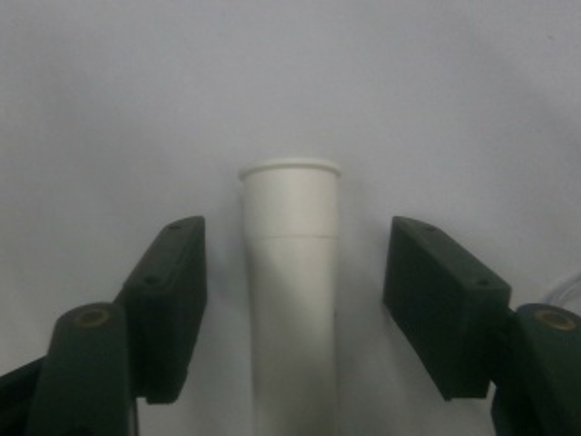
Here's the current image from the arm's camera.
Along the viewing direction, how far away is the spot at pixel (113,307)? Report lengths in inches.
2.5

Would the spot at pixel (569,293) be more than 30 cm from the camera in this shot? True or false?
False.

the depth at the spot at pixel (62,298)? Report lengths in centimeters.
11.4

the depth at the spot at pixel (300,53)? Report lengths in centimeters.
12.4

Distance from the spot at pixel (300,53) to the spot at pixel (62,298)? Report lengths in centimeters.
10.5

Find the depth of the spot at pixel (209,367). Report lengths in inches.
4.3

